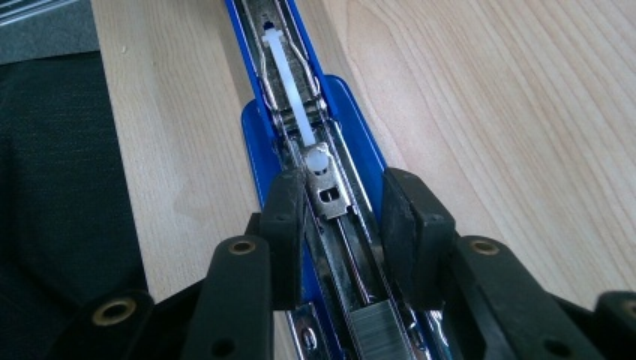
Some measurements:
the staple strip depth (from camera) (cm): 10.5
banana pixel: not in frame
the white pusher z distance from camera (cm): 11.2
